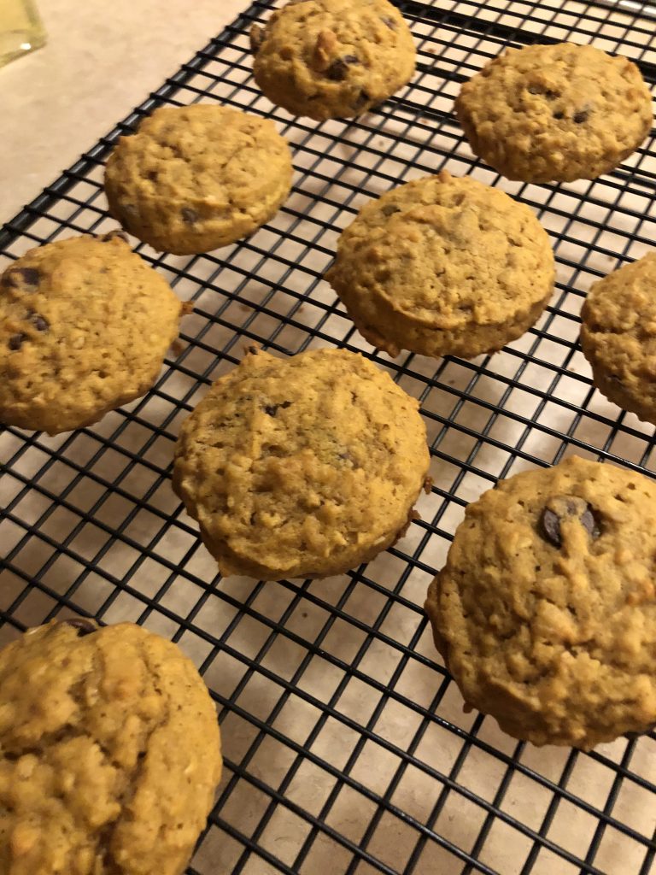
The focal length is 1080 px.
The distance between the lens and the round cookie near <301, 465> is 0.236m.
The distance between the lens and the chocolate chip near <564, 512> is 0.231m.
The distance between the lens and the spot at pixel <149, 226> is 0.288m.
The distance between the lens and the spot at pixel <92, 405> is 0.263m.
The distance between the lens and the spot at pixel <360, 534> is 0.236m.
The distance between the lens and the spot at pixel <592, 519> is 0.230m.
